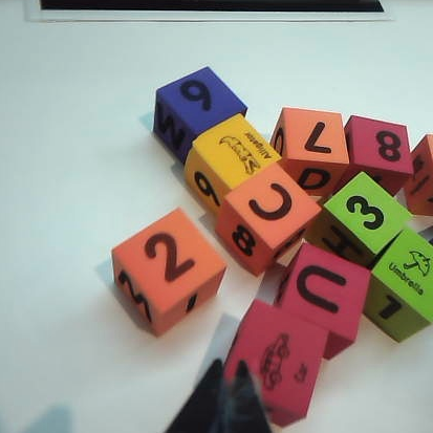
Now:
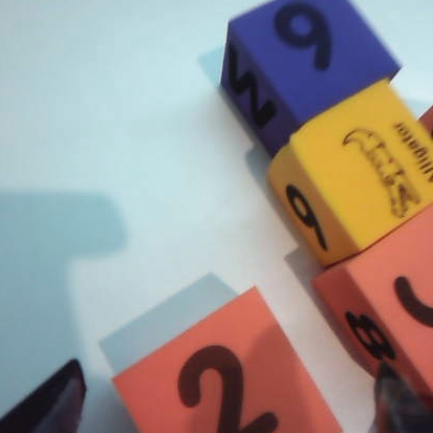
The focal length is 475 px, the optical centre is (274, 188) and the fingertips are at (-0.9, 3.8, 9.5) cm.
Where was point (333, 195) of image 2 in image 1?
[216, 165]
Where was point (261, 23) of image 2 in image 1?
[174, 90]
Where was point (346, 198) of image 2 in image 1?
[222, 167]
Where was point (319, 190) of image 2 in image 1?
[208, 164]
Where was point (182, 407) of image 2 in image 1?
[147, 258]
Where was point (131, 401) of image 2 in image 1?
[121, 258]
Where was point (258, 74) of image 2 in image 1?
[174, 115]
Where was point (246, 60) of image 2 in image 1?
[167, 108]
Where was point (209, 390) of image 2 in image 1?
[160, 251]
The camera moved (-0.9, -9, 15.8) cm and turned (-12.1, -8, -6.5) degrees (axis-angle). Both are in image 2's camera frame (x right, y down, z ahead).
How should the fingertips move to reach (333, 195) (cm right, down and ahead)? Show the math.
Same point in image 1: (216, 165)
Lens distortion: small
Corrected for the turn = (216, 165) rotated by (12.1, 8, 6.5) degrees = (291, 60)
Disparity in y = 60 - 195 = -135 px
Pixels from centre = 60 - 188 = -128 px
Depth = (focal length · move down - pixels from centre · move ahead) / disparity = (475 · (-9) - (-128) · 15.8) / (-135) = (-4275 - (-2022.4)) / (-135) = -2252.6 / (-135) = 16.7 cm
Right of the camera = (x - centre x) · depth / focal length = (333 - 274) · 16.7 / 475 = 2.1 cm
Down from the camera = (y - centre y) · depth / focal length = (195 - 188) · 16.7 / 475 = 0.2 cm
Offset = (right, down, depth) - fingertips = (2.1, 0.2, 16.7) - (-0.9, 3.8, 9.5) = (3.0, -3.6, 7.2) cm
Between the fingers? no
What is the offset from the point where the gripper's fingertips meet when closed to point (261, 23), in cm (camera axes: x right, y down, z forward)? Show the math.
Same point in image 1: (174, 90)
Lens distortion: small
Corrected for the turn = (174, 90) rotated by (12.1, 8, 6.5) degrees = (255, -26)
Disparity in y = -26 - 23 = -49 px
Pixels from centre = -26 - 188 = -214 px
Depth = (focal length · move down - pixels from centre · move ahead) / disparity = (475 · (-9) - (-214) · 15.8) / (-49) = (-4275 - (-3381.2)) / (-49) = -893.8 / (-49) = 18.2 cm
Right of the camera = (x - centre x) · depth / focal length = (261 - 274) · 18.2 / 475 = -0.5 cm
Down from the camera = (y - centre y) · depth / focal length = (23 - 188) · 18.2 / 475 = -6.3 cm
Offset = (right, down, depth) - fingertips = (-0.5, -6.3, 18.2) - (-0.9, 3.8, 9.5) = (0.4, -10.1, 8.7) cm
Between the fingers? no
